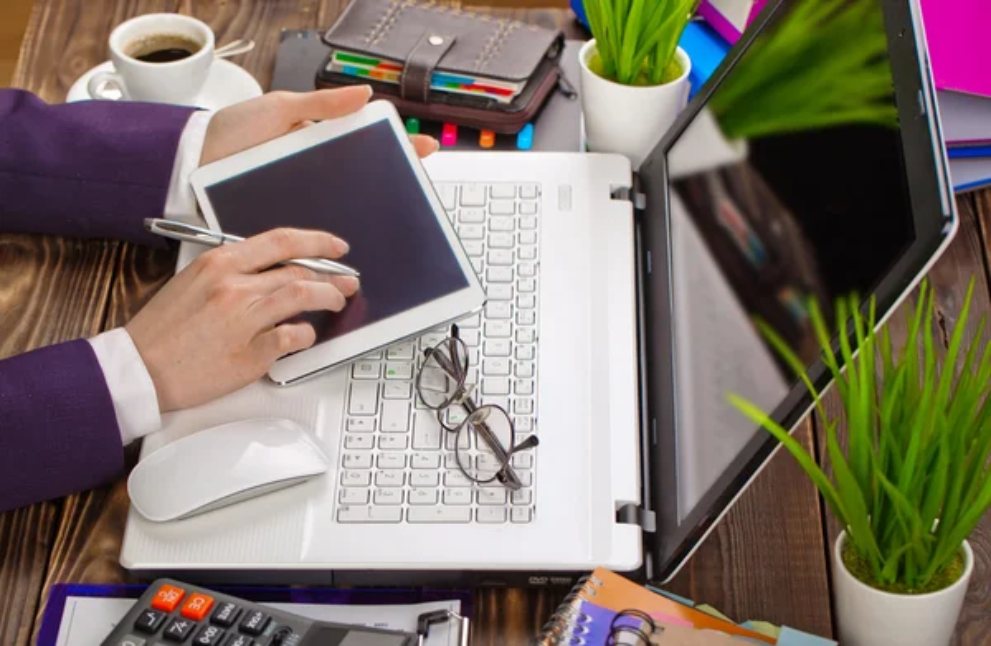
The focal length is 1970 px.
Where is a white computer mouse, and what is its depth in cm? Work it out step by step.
Position in the image: (223, 468)
Endpoints: (129, 493), (319, 443)
Size in the image = sqrt((319 - 129)^2 + (493 - 443)^2) = 196 px
Actual size ≈ 11.9 cm
Distance from the camera = focal length * actual size / size in the image = 1970 * 11.9 / 196 = 119.6 cm
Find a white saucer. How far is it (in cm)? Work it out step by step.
Position in the image: (208, 98)
Endpoints: (70, 88), (260, 86)
Size in the image = sqrt((260 - 70)^2 + (88 - 86)^2) = 190 px
Actual size ≈ 14.2 cm
Distance from the camera = focal length * actual size / size in the image = 1970 * 14.2 / 190 = 147.2 cm
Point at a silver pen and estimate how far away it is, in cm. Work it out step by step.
Position in the image: (230, 238)
Endpoints: (146, 222), (359, 275)
Size in the image = sqrt((359 - 146)^2 + (275 - 222)^2) = 219 px
Actual size ≈ 14.4 cm
Distance from the camera = focal length * actual size / size in the image = 1970 * 14.4 / 219 = 129.5 cm
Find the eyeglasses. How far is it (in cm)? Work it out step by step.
Position in the image: (469, 417)
Endpoints: (430, 349), (514, 489)
Size in the image = sqrt((514 - 430)^2 + (489 - 349)^2) = 163 px
Actual size ≈ 10.3 cm
Distance from the camera = focal length * actual size / size in the image = 1970 * 10.3 / 163 = 124.5 cm
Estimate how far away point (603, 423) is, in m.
1.24
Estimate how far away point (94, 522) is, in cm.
123.1
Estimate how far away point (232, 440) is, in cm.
120.9
